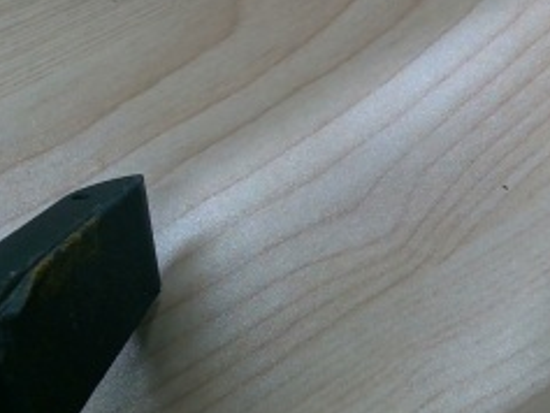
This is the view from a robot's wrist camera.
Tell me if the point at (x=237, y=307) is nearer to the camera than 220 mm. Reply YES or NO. YES.
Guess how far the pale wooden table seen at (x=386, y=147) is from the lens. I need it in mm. 122 mm.
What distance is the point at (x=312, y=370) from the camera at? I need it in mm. 105 mm.
